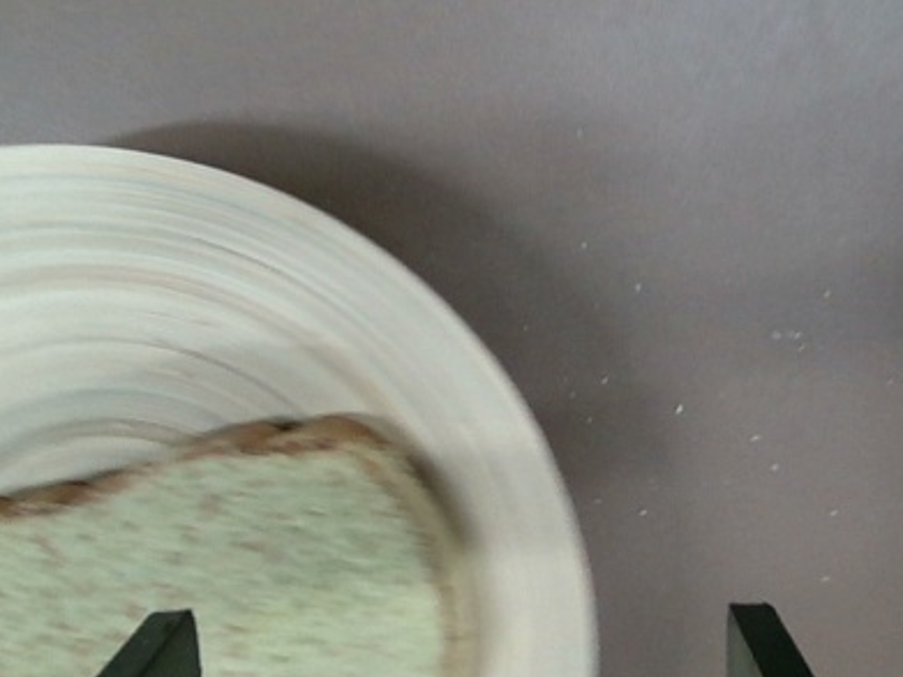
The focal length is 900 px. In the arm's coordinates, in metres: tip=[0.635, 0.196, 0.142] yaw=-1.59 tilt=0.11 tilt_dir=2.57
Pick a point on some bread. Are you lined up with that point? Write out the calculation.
Bread: at (310, 548)
Going straight down, the gripper lands at: (500, 437)
Offset right in the picture ≈ -0.052 m
Offset up in the picture ≈ -0.028 m
Picture right, in the arm's axes = (cos(yaw), sin(yaw)) = (cos(-1.59), sin(-1.59)) = (-0.019, -1.000)
Picture up, in the arm's axes = (-sin(yaw), cos(yaw)) = (1.000, -0.019)
Move = offset right × picture right + offset up × picture up = -0.052 × (-0.019, -1.000) + (-0.028) × (1.000, -0.019) = (-0.027, 0.053) m
Target = tip + move = (0.635, 0.196) + (-0.027, 0.053) = (0.608, 0.249) m
Length of the move = √((-0.027)² + 0.053²) = 0.059 m
Lined up (within 0.02 m)? 0.059 ≥ 0.02, so no
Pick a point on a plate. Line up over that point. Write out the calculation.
Plate: at (5, 317)
Going straight down, the gripper lands at: (500, 437)
Offset right in the picture ≈ -0.144 m
Offset up in the picture ≈ 0.034 m
Picture right, in the arm's axes = (cos(yaw), sin(yaw)) = (cos(-1.59), sin(-1.59)) = (-0.019, -1.000)
Picture up, in the arm's axes = (-sin(yaw), cos(yaw)) = (1.000, -0.019)
Move = offset right × picture right + offset up × picture up = -0.144 × (-0.019, -1.000) + 0.034 × (1.000, -0.019) = (0.037, 0.143) m
Target = tip + move = (0.635, 0.196) + (0.037, 0.143) = (0.672, 0.339) m
Length of the move = √(0.037² + 0.143²) = 0.148 m
Lined up already (within 0.02 m)? 0.148 ≥ 0.02, so no
